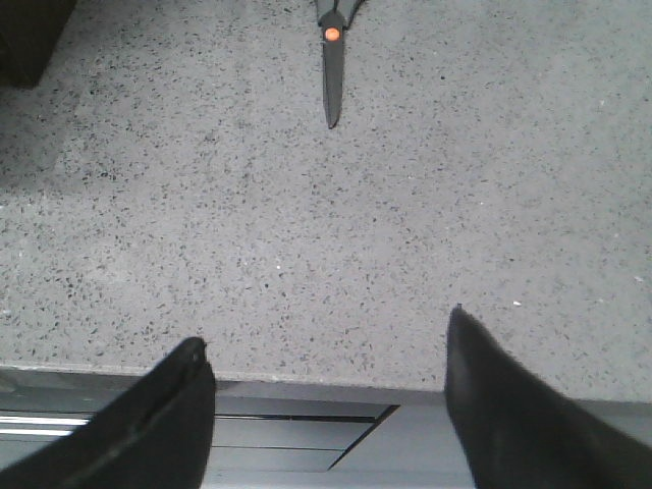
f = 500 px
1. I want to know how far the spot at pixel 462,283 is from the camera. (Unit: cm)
approx. 27 cm
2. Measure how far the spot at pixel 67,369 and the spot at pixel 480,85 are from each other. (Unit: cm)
approx. 31 cm
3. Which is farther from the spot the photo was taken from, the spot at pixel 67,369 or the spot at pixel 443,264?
the spot at pixel 443,264
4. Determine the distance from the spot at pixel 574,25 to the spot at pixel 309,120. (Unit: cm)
approx. 23 cm
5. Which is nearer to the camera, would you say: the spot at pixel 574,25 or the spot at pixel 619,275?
the spot at pixel 619,275
